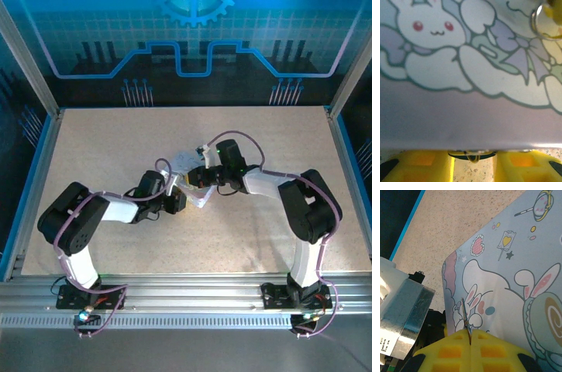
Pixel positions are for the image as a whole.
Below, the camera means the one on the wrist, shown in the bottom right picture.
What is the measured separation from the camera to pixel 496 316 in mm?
99

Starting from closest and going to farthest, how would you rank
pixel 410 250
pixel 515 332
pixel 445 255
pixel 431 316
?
pixel 515 332, pixel 431 316, pixel 445 255, pixel 410 250

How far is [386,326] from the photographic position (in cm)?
8.5

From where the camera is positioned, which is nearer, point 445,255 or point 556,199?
point 556,199

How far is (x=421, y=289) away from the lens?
0.341 ft

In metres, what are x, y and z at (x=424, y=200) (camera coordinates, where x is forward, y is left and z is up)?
(0.472, 0.148, 0.257)

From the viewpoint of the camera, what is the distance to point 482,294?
11.5 centimetres

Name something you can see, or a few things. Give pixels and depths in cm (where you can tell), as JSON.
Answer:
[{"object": "key", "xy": [465, 315]}, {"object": "tin box", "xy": [528, 246], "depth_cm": 9.6}]

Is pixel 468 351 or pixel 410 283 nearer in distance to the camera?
pixel 468 351

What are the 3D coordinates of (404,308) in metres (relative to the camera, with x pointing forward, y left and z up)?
(0.092, 0.042, -0.017)

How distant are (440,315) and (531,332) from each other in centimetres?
10.3

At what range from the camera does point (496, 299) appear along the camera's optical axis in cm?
10.4

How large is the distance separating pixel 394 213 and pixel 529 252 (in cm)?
60.5

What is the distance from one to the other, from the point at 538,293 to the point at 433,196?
45.5 centimetres

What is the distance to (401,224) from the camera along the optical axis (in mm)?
577

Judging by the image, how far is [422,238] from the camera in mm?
401

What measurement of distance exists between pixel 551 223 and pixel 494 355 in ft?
0.27

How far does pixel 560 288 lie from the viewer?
0.07m
